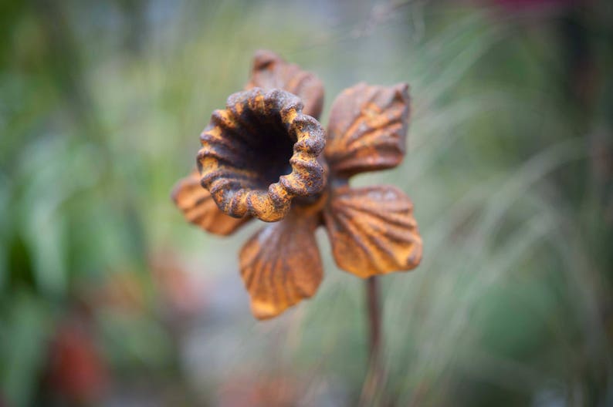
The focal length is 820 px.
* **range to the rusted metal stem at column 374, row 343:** 0.345 meters
